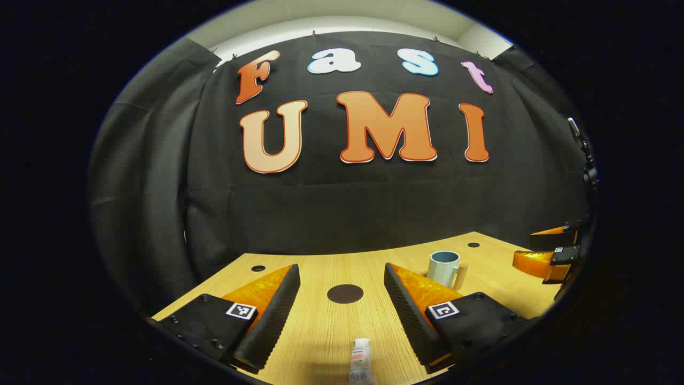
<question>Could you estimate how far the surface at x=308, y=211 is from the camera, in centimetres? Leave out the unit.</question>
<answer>60.1</answer>
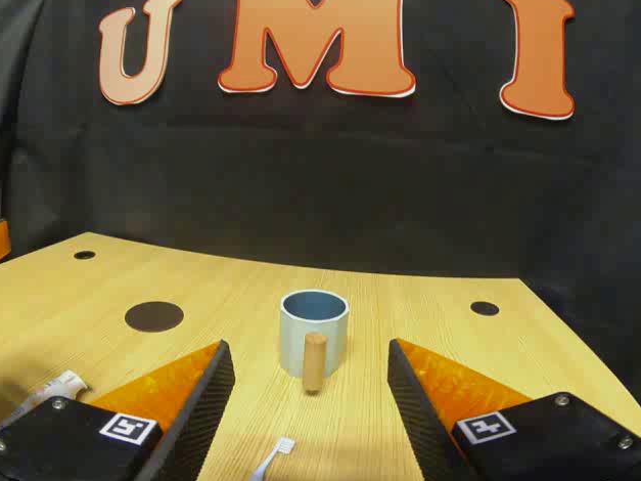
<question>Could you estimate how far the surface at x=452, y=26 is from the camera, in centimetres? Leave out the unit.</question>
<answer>39.6</answer>
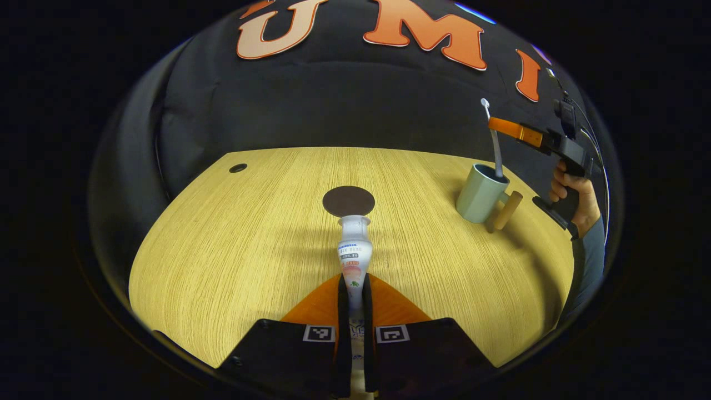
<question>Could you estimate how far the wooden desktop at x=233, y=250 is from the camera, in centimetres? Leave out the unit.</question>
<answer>21.9</answer>
